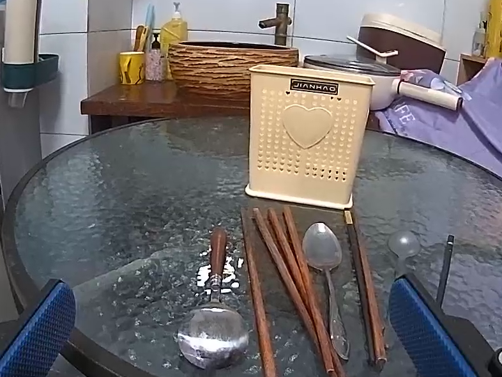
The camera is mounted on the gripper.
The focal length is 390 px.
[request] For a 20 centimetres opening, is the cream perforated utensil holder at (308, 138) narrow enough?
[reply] Yep
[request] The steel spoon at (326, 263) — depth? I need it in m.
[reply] Roughly 0.342 metres
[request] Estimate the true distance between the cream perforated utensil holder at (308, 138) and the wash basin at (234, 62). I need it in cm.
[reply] Roughly 58.8 centimetres
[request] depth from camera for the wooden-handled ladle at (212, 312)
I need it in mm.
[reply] Roughly 264 millimetres
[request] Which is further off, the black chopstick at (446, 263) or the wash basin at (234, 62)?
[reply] The wash basin
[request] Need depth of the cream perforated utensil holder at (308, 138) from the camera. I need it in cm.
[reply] Roughly 44.3 centimetres
